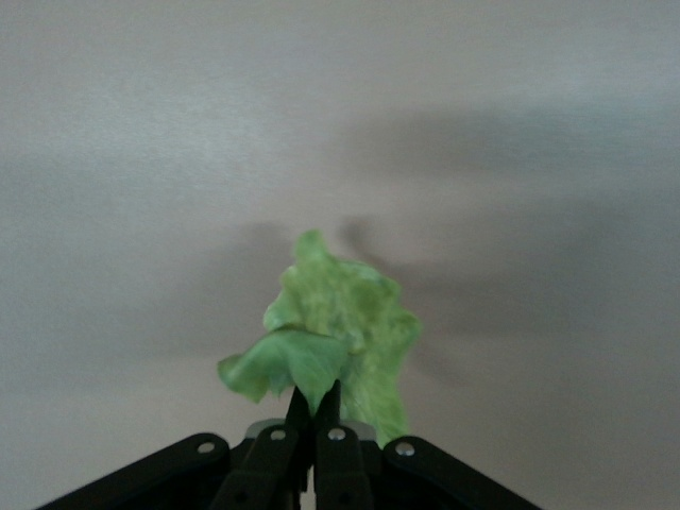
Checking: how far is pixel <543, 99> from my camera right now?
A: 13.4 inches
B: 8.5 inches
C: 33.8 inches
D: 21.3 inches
B
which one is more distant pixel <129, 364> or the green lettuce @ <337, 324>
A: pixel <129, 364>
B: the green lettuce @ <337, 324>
A
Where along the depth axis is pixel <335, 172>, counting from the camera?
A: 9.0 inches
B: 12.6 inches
A
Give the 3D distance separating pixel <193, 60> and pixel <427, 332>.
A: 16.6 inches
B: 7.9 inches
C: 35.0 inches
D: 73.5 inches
B
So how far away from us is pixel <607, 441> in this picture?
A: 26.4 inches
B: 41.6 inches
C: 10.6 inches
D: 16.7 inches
C
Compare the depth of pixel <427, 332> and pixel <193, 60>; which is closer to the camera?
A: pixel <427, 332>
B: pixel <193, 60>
B
